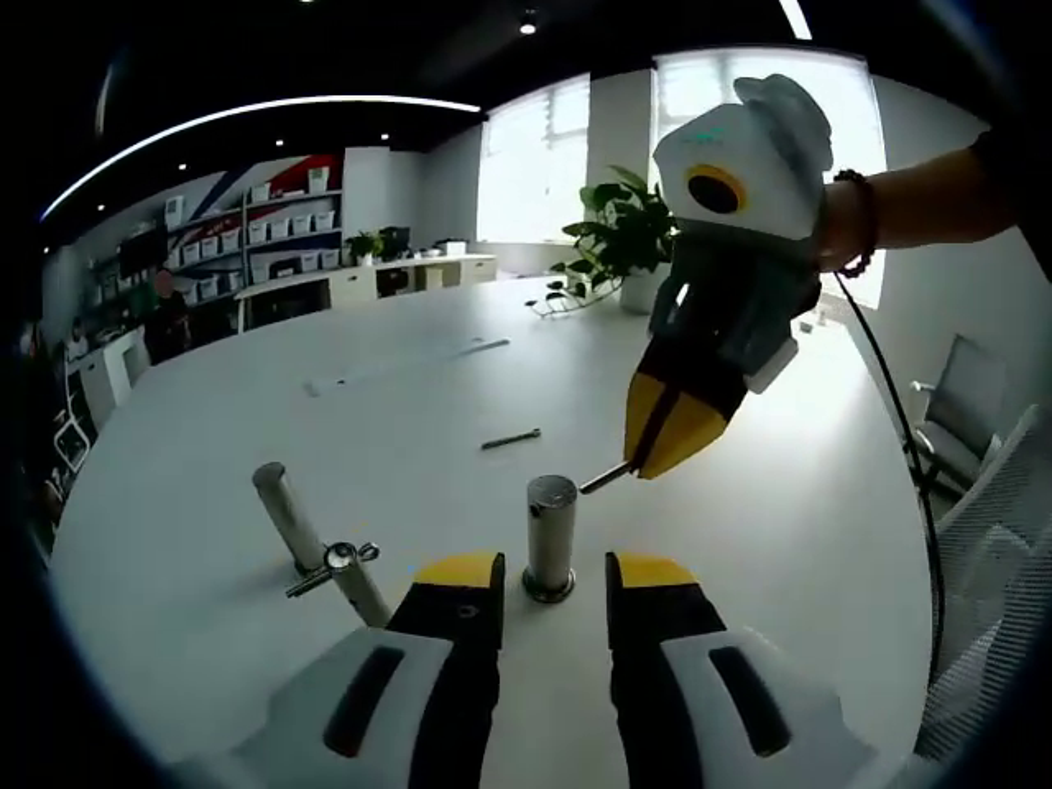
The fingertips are 5.2 cm off the tabletop.
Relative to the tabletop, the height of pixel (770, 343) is 12.5 cm.
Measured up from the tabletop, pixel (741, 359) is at 11.5 cm.
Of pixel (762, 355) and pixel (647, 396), pixel (647, 396) is lower.
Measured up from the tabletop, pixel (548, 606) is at 0.0 cm.
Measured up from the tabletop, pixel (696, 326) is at 12.1 cm.
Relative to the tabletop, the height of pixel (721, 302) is 13.5 cm.
